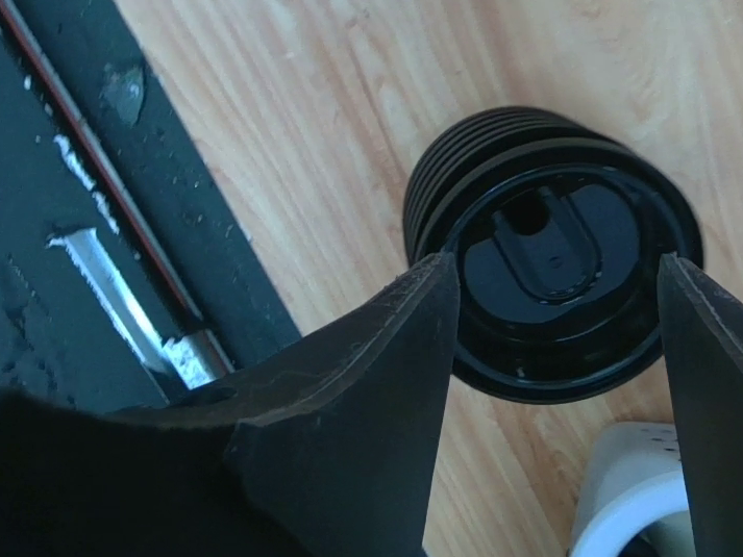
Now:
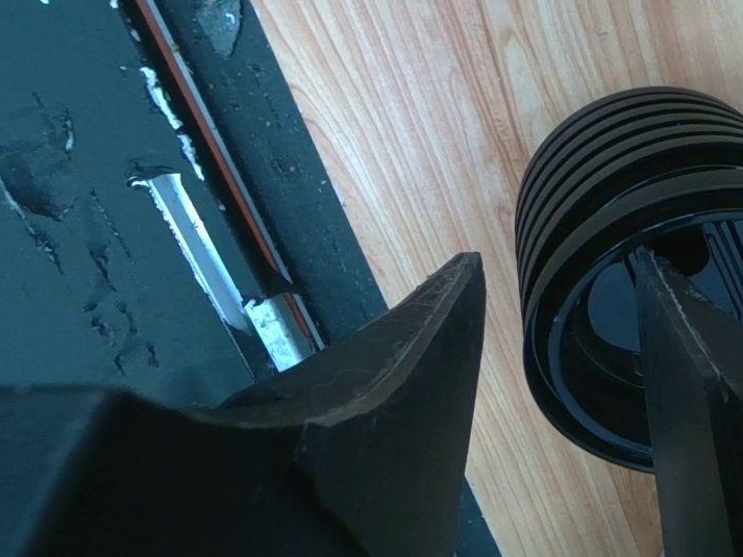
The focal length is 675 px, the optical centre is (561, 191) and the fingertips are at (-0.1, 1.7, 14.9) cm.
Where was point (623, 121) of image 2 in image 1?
[481, 133]
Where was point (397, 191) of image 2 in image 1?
[298, 222]
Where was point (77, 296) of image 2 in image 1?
out of view
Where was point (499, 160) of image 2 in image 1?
[384, 186]
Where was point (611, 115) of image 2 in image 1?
[470, 130]
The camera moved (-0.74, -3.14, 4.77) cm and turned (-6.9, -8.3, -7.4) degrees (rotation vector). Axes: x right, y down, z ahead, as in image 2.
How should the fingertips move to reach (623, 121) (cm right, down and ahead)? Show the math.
Same point in image 1: (481, 133)
Lens distortion: small
With the camera's turn undone = (481, 133) rotated by (6.9, 8.3, 7.4) degrees = (592, 47)
Shift in y = 47 - 121 = -74 px
Pixels from centre = 47 - 191 = -144 px
Depth = (focal length * move down - pixels from centre * move ahead) / shift = (675 * (-3.14) - (-144) * 4.77) / (-74) = (-2119.5 - (-686.88)) / (-74) = -1432.62 / (-74) = 19.4 cm
Right of the camera = (x - centre x) * depth / focal length = (623 - 561) * 19.4 / 675 = 1.8 cm
Down from the camera = (y - centre y) * depth / focal length = (121 - 191) * 19.4 / 675 = -2.0 cm
From the fingertips = (right, down, depth) - fingertips = (1.8, -2.0, 19.4) - (-0.1, 1.7, 14.9) = (1.9, -3.7, 4.5) cm
Would closing now pinch that exact spot? no
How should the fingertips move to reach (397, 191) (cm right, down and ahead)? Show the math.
Same point in image 1: (298, 222)
Lens distortion: small
With the camera's turn undone = (298, 222) rotated by (6.9, 8.3, 7.4) degrees = (408, 114)
Shift in y = 114 - 191 = -77 px
Pixels from centre = 114 - 191 = -77 px
Depth = (focal length * move down - pixels from centre * move ahead) / shift = (675 * (-3.14) - (-77) * 4.77) / (-77) = (-2119.5 - (-367.29)) / (-77) = -1752.21 / (-77) = 22.8 cm
Right of the camera = (x - centre x) * depth / focal length = (397 - 561) * 22.8 / 675 = -5.5 cm
Down from the camera = (y - centre y) * depth / focal length = (191 - 191) * 22.8 / 675 = 0.0 cm
From the fingertips = (right, down, depth) - fingertips = (-5.5, 0.0, 22.8) - (-0.1, 1.7, 14.9) = (-5.4, -1.7, 7.9) cm
Would closing now pinch that exact spot? no
